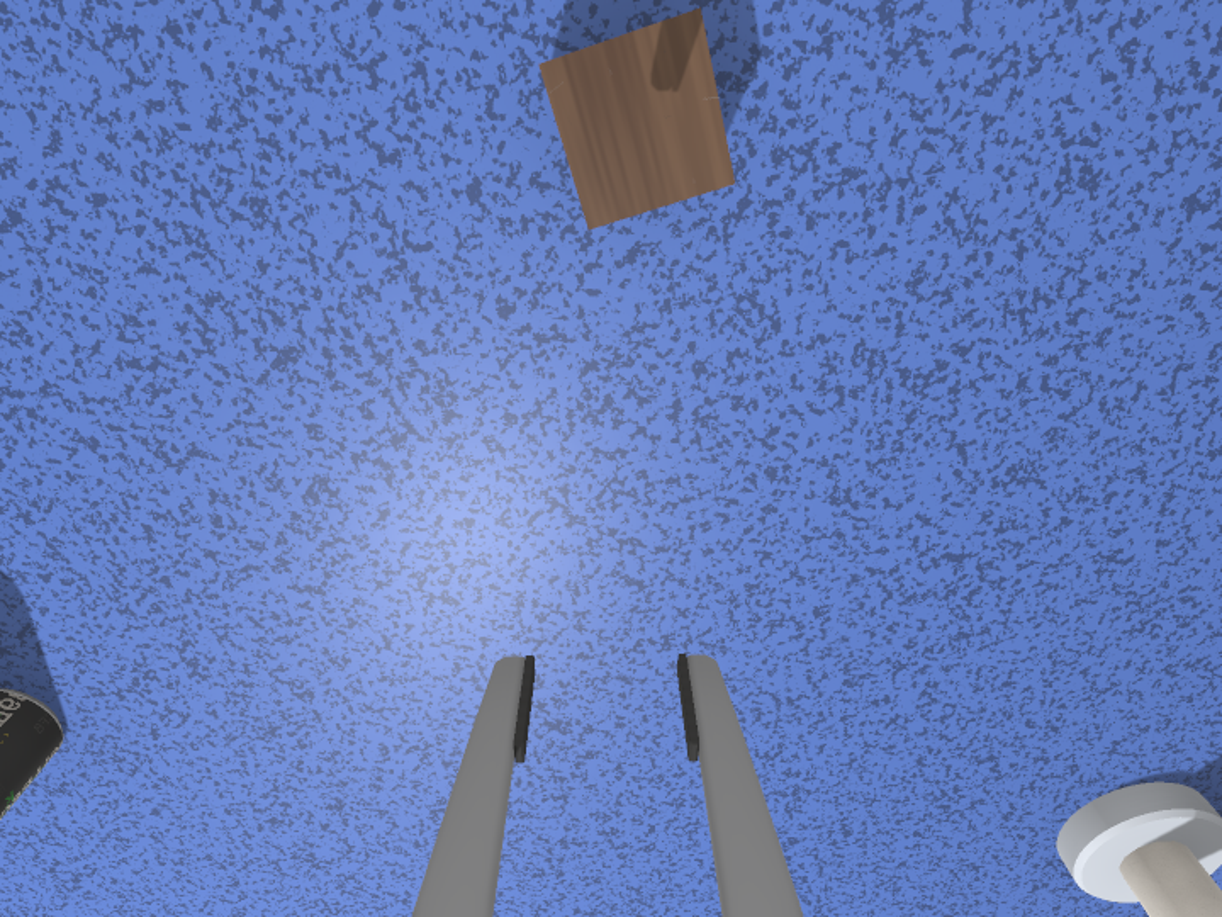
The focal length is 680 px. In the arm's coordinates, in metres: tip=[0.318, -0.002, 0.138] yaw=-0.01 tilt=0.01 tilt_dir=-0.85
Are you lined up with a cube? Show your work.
Cube: pixel (640, 119)
Spot straight below the gripper: (601, 359)
Gap right in the image ~ 0.012 m
Gap up in the image ~ 0.087 m
Image right, in the arm's axes = (cos(yaw), sin(yaw)) = (cos(-0.01), sin(-0.01)) = (1.000, -0.010)
Image up, in the arm's axes = (-sin(yaw), cos(yaw)) = (0.010, 1.000)
Move = gap right * image right + gap up * image up = 0.012 * (1.000, -0.010) + 0.087 * (0.010, 1.000) = (0.013, 0.087) m
New position = tip + move = (0.318, -0.002) + (0.013, 0.087) = (0.331, 0.085) m
Length of the move = sqrt(0.013**2 + 0.087**2) = 0.088 m
Lined up (within 0.02 m)? 0.088 >= 0.02, so no
